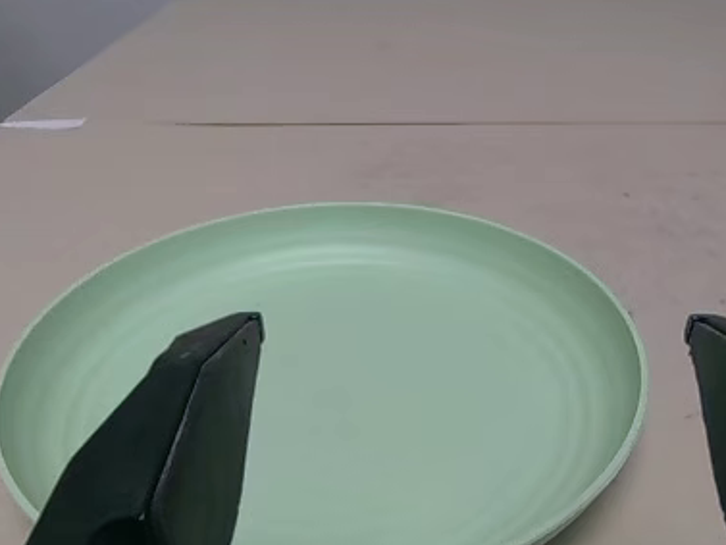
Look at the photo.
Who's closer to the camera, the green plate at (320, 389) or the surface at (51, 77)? The nearer one is the green plate at (320, 389).
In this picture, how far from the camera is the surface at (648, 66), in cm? Maybe 57.1 cm.
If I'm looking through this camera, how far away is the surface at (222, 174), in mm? It's 413 mm away.
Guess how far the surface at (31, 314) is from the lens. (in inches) About 11.7 in.
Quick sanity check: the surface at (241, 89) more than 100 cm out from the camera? No
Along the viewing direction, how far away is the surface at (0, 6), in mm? Estimated at 1382 mm.
